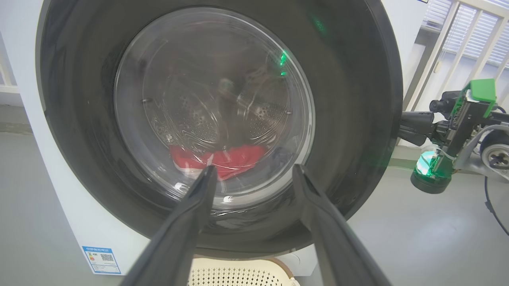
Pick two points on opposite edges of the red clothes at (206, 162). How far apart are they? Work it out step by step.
Physical size: about 16.3 cm
Edges: (174, 163), (257, 162)
Apparent size = sqrt((257 - 174)^2 + (163 - 162)^2) = 83 px
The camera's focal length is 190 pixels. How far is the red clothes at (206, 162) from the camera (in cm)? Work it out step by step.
Distance from the camera = focal length * physical size / apparent size = 190 * 16.3 / 83 = 37.3 cm
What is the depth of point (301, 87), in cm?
29.1
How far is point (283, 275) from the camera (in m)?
0.427
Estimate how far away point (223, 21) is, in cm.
25.3
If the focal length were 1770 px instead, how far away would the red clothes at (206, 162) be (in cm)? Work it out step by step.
Distance from the camera = focal length * physical size / apparent size = 1770 * 16.3 / 83 = 347.6 cm
